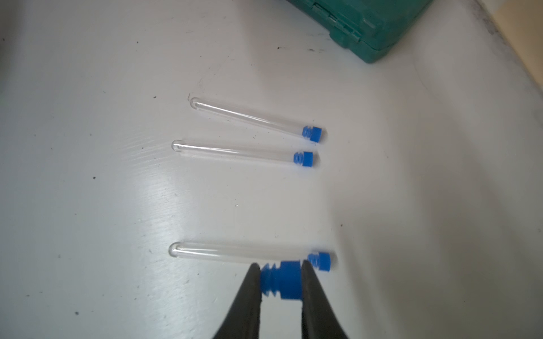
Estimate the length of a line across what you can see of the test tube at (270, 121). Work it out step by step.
Physical size: about 17.0 cm
Edges: (190, 99), (321, 135)
Size in pixels = sqrt((321 - 190)^2 + (135 - 99)^2) = 136 px
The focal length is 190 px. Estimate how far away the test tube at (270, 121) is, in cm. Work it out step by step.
Depth = focal length * physical size / size in pixels = 190 * 17.0 / 136 = 23.8 cm
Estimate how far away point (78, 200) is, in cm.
21.1
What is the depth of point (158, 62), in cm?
25.6
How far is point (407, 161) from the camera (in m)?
0.228
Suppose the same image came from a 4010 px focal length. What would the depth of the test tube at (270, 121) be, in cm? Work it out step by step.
Depth = focal length * physical size / size in pixels = 4010 * 17.0 / 136 = 501.2 cm
